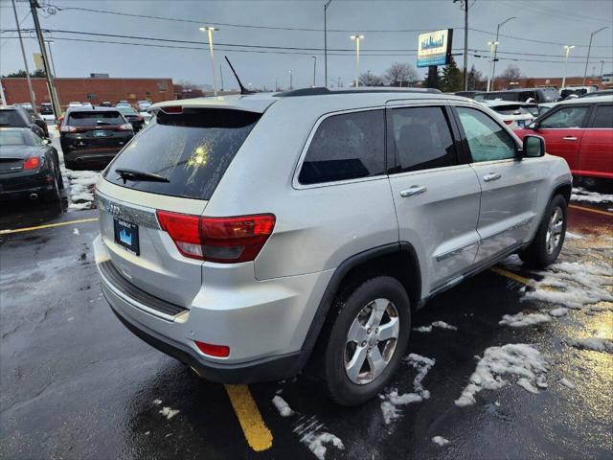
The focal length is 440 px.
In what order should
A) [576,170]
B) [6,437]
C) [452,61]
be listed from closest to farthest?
1. [6,437]
2. [576,170]
3. [452,61]

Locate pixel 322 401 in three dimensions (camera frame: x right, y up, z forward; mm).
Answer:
(101, -1097, 2797)

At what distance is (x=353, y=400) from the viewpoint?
2.62 meters

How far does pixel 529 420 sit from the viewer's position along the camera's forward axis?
2.59m

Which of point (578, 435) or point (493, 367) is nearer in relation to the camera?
point (578, 435)

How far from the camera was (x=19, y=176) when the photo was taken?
7.23 m

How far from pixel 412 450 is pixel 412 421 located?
23 cm

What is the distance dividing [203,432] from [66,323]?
201 cm

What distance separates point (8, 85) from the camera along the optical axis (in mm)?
66000

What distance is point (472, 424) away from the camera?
257 cm

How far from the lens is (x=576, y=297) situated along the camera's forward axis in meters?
4.11

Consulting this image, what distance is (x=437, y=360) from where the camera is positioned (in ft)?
10.4

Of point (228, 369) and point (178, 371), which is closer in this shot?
point (228, 369)

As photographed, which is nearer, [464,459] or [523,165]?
[464,459]

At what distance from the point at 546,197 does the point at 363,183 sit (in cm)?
280

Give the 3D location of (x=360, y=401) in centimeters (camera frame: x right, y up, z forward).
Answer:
(33, -105, 267)

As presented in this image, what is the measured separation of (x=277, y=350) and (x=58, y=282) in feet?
11.7

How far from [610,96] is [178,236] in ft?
30.2

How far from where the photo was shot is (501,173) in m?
3.65

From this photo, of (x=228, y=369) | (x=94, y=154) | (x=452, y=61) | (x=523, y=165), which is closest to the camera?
(x=228, y=369)

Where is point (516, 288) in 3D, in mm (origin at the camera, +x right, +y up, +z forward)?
(2100, -588, 4355)

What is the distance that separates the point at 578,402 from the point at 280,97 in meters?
2.61

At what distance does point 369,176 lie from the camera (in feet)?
8.37
